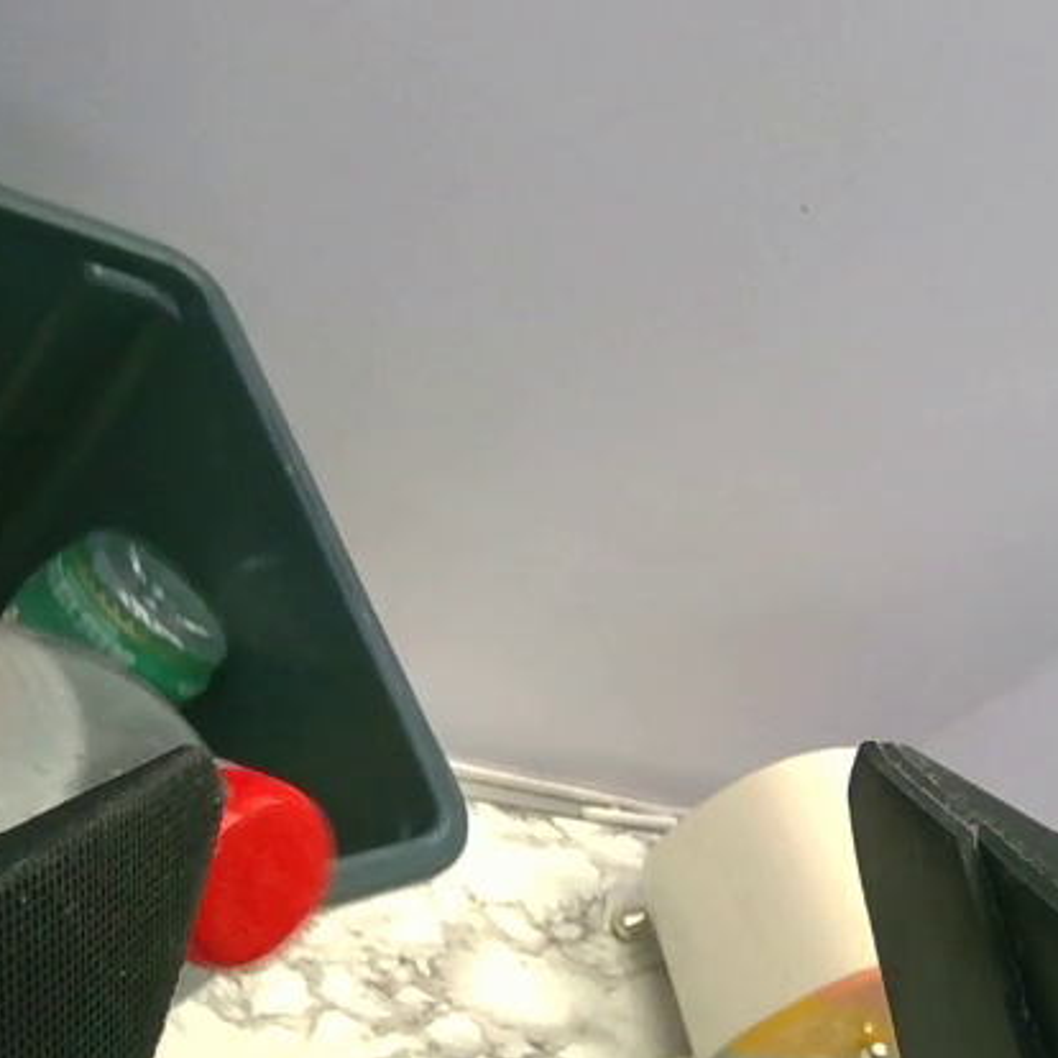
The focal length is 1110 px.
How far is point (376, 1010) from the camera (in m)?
0.700
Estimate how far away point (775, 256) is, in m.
0.577
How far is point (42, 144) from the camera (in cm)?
44.6
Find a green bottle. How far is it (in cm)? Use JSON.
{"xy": [111, 599], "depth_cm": 34.8}
